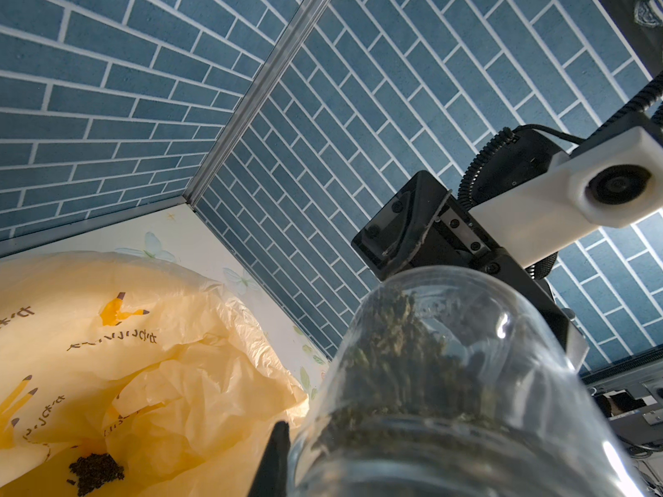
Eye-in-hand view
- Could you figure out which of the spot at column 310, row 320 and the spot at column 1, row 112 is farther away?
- the spot at column 310, row 320
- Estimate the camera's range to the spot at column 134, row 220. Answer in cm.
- 57.5cm
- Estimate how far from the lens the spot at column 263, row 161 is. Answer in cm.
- 73.8cm
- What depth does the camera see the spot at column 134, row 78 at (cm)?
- 38.8cm
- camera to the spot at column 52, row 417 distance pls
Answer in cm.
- 24.5cm
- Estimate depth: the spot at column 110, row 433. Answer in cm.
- 27.6cm
